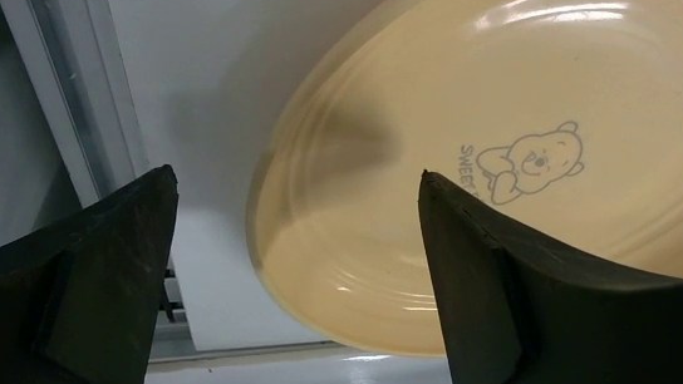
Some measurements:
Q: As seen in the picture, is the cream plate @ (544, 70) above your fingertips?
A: Yes.
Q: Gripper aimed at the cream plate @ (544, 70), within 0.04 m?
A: No.
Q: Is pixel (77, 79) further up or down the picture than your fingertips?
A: Pixel (77, 79) is further up in the picture.
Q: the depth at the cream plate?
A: Depth: 0.149 m.
